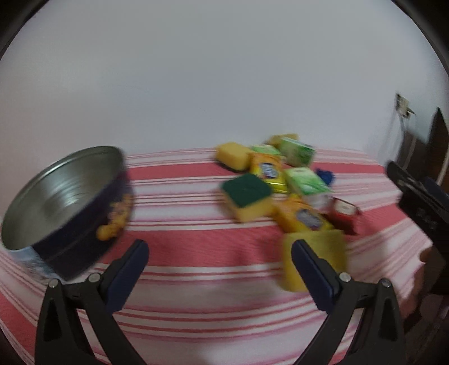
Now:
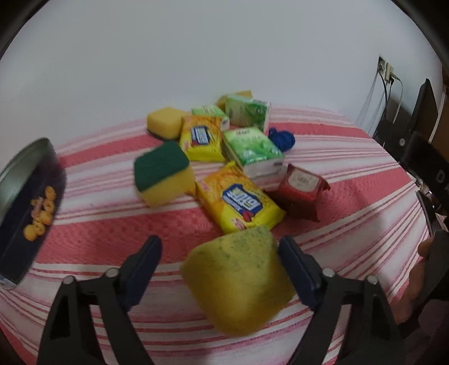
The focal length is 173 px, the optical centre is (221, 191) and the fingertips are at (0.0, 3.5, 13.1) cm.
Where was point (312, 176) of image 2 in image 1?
[350, 205]
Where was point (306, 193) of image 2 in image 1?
[348, 215]
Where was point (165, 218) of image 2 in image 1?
[252, 232]
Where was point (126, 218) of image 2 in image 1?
[216, 230]
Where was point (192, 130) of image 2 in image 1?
[261, 165]
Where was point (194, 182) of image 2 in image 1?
[272, 206]
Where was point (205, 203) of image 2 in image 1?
[282, 222]
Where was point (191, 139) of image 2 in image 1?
[262, 173]
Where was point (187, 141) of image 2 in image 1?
[259, 174]
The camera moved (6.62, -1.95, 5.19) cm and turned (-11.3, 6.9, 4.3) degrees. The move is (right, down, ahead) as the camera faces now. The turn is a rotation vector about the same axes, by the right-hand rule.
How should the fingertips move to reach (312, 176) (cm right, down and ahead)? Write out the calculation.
Match in image 1: (350, 205)
Lens distortion: too large to triangulate
Depth ≈ 17.2 cm
Right of the camera ≈ 10.1 cm
Down from the camera ≈ -1.7 cm
Offset = (right, down, depth) - fingertips = (10.1, -1.7, 17.2) - (0.0, 3.5, 13.1) = (10.1, -5.2, 4.1) cm
Would the fingertips close on that exact spot? no
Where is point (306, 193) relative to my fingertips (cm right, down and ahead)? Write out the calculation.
Match in image 1: (348, 215)
Lens distortion: too large to triangulate
Depth ≈ 15.3 cm
Right of the camera ≈ 8.2 cm
Down from the camera ≈ 0.2 cm
Offset = (right, down, depth) - fingertips = (8.2, 0.2, 15.3) - (0.0, 3.5, 13.1) = (8.2, -3.3, 2.2) cm
Would the fingertips close on that exact spot? no
